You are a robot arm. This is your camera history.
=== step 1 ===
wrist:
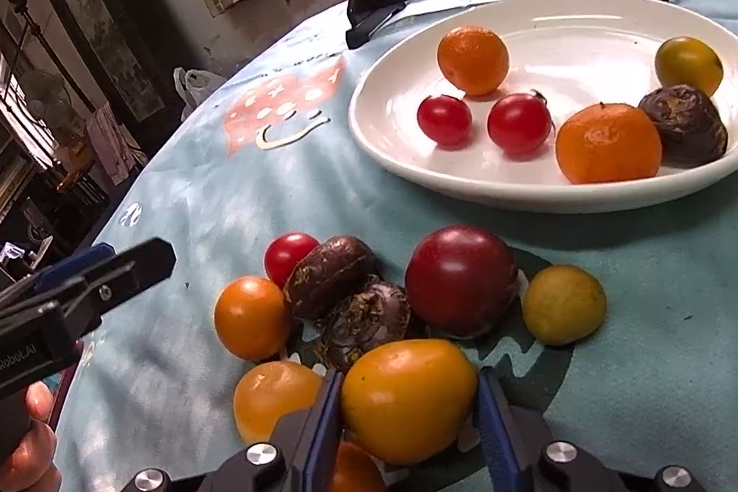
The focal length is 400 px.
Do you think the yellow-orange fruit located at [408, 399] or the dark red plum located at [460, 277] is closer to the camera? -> The yellow-orange fruit
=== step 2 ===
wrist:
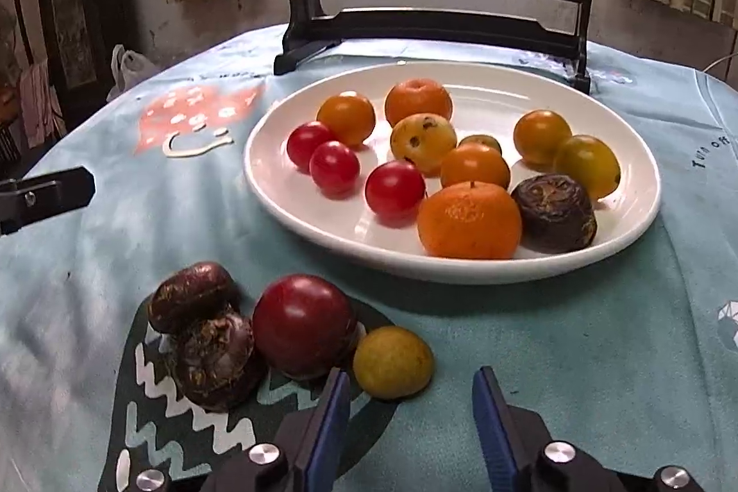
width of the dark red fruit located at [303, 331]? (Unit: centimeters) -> Approximately 3.9 centimetres
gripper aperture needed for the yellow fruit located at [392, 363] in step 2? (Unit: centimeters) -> Approximately 2.9 centimetres
